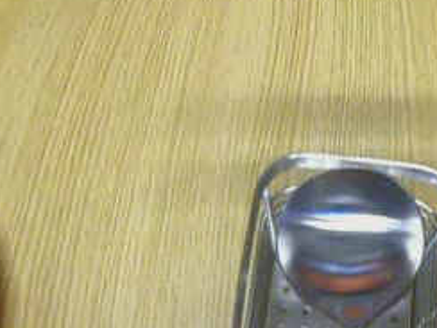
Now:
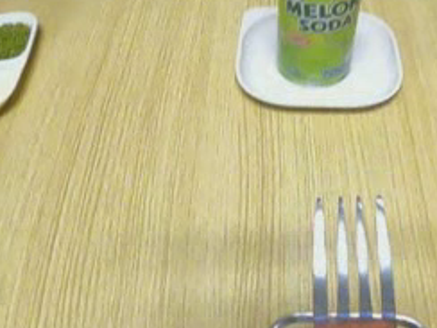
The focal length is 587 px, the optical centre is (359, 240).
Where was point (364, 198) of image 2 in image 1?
[407, 54]
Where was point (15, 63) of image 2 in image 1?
out of view
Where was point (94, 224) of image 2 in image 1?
[108, 74]
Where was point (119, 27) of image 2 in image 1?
out of view
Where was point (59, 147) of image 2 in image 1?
out of view
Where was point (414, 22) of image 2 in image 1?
out of view
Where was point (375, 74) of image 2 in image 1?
out of view
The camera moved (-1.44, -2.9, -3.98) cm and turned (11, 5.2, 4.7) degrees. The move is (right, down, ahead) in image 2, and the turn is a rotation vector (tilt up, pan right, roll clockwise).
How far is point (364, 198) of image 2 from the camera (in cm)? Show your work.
Same point in image 1: (407, 54)
Lens distortion: too large to triangulate
Estimated depth ≈ 40.6 cm
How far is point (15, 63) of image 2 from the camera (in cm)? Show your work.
Same point in image 1: out of view, so can't triangulate
Estimated depth ≈ 43.5 cm
